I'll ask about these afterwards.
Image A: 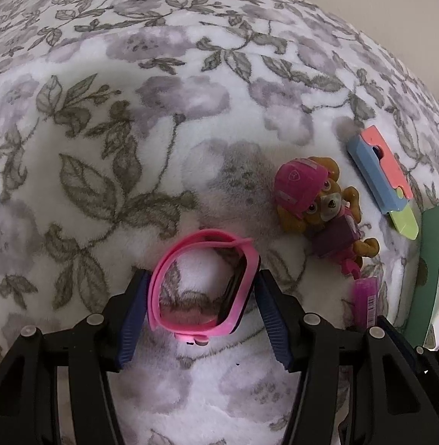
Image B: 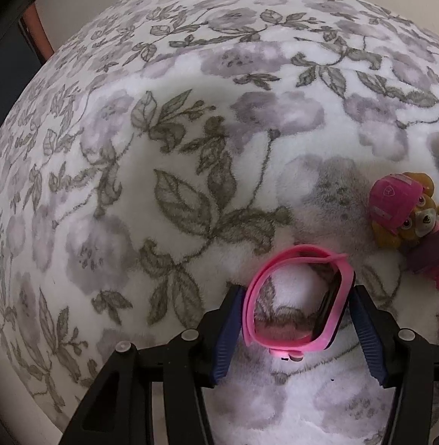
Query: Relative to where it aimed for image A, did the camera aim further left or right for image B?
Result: left
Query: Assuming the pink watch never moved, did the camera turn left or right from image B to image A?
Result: right
